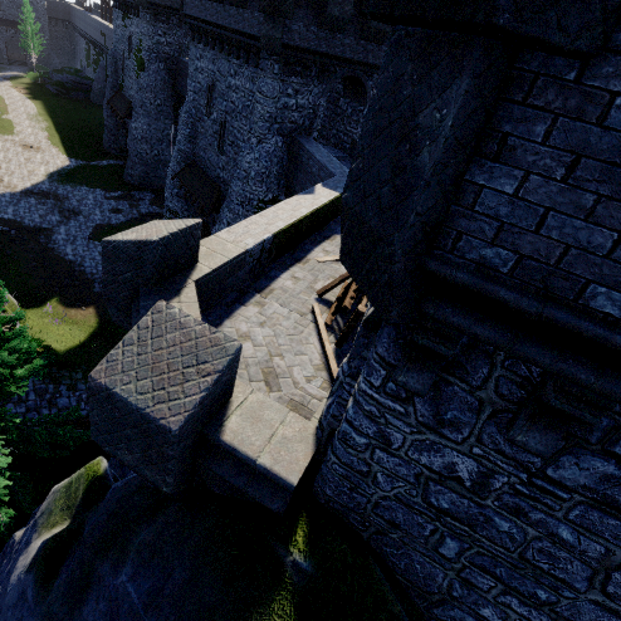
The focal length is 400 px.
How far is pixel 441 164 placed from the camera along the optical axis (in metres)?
2.26

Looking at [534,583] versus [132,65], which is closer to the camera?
[534,583]

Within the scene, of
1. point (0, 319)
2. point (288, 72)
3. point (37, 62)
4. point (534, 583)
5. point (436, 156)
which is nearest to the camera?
point (436, 156)

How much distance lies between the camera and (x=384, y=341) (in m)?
3.75

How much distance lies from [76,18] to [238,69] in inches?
2530

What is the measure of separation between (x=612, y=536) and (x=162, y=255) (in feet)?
22.3

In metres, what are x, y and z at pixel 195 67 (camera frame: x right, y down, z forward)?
(-6.99, -14.77, 23.12)

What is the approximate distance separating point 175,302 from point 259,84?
15.2 metres

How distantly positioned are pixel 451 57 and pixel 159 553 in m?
6.15

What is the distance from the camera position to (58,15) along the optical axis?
63.6m

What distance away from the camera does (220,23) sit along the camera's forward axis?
18.9m

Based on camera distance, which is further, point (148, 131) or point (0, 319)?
point (148, 131)

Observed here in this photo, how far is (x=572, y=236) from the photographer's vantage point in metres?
2.29

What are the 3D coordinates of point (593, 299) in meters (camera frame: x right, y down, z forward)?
(1.63, -0.07, 2.39)

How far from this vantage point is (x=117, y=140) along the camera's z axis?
1558 inches

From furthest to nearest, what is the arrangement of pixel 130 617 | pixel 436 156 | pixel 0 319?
1. pixel 0 319
2. pixel 130 617
3. pixel 436 156

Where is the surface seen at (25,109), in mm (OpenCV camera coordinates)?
(-33583, -23678, 44394)

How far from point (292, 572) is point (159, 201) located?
3462 centimetres

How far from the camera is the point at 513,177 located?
227 centimetres

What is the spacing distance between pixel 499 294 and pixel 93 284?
24.9 m

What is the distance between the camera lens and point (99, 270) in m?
24.2

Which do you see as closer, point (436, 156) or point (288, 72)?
point (436, 156)

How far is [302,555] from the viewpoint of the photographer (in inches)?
182
